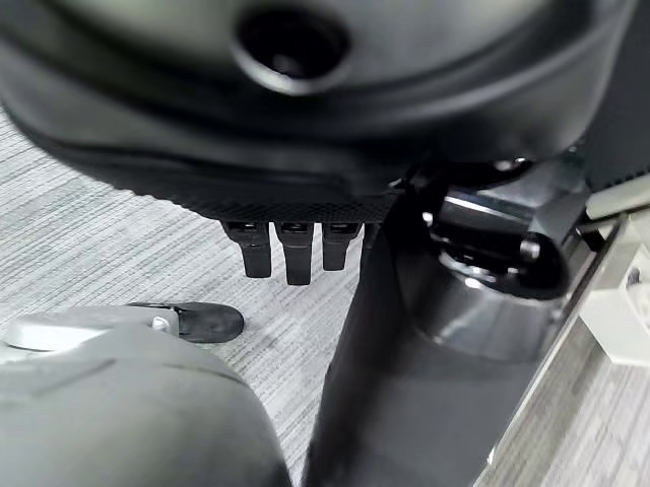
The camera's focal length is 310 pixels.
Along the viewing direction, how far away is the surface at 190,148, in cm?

Its depth is about 5.4 centimeters.

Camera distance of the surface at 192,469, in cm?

Roughly 10.4 centimeters from the viewpoint.

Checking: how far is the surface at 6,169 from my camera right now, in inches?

About 18.4 inches from the camera.

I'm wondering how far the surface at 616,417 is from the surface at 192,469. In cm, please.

It comes to 110.0 centimeters.

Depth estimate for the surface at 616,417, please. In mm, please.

Looks like 800 millimeters.

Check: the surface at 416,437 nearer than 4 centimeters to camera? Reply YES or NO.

NO.

